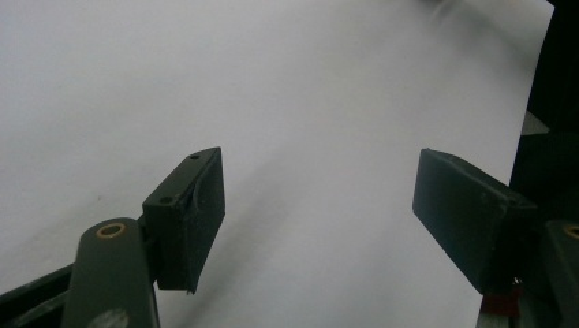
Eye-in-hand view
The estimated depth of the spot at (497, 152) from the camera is 23.6 cm.
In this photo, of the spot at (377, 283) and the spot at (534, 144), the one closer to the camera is the spot at (377, 283).
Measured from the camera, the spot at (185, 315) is 12.3 cm away.
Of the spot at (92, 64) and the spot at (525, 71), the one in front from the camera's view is the spot at (92, 64).
